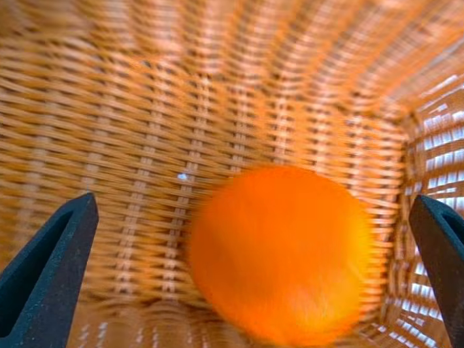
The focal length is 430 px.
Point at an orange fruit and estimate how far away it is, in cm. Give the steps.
Position in the image: (280, 233)
Endpoints: (188, 239), (365, 269)
Apparent span = √((365 − 188)² + (269 − 239)²) = 180 px
Physical span ≈ 6.6 cm
Distance from the camera = focal length × physical span ÷ apparent span = 430 × 6.6 ÷ 180 = 15.8 cm
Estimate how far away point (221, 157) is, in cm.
21.9
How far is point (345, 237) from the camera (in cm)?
15.2
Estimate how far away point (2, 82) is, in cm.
19.2
